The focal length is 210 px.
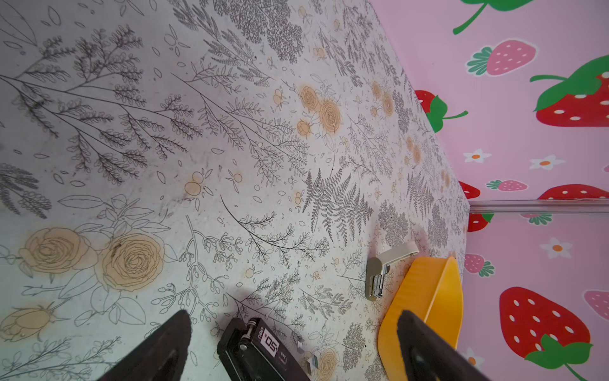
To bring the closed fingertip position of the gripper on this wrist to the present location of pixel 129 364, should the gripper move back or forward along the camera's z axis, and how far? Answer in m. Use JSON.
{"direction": "back", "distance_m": 0.029}

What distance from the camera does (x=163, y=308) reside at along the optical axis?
0.552ft

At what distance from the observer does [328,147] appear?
29.4 cm

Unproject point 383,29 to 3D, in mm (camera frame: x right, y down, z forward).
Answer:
(163, -296, 395)

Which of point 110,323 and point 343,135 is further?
point 343,135

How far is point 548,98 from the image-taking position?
435 mm

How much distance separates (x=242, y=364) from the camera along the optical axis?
7.10 inches

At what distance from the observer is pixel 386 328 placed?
35.4 cm

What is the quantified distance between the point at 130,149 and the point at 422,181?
1.787ft

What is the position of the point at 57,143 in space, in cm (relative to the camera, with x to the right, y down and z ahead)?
(-15.0, -3.3, 13.4)

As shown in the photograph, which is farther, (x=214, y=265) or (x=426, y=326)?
(x=214, y=265)

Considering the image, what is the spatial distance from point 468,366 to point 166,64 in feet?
0.792

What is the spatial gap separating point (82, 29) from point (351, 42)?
323mm

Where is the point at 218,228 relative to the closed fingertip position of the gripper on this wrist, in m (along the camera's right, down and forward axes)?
(-0.070, -0.026, 0.102)

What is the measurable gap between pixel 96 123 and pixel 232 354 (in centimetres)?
19.3

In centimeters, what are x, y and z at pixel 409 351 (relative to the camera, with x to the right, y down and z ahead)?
(4.5, 5.5, 8.3)

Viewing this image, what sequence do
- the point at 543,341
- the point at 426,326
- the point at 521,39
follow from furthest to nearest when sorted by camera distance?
the point at 543,341 > the point at 521,39 > the point at 426,326

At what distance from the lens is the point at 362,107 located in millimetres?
347

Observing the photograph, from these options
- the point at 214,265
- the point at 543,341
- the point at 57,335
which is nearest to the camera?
the point at 57,335

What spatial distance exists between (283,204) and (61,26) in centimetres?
20.5

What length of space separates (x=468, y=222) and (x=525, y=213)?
15.4 cm

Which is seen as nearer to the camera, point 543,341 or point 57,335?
point 57,335

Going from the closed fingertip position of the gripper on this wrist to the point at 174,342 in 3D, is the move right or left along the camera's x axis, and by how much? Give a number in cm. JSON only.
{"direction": "left", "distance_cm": 4.5}

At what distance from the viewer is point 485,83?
45.1 cm

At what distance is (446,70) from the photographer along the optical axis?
455 millimetres

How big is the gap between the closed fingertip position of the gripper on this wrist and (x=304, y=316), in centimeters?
18.8

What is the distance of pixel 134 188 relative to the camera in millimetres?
158
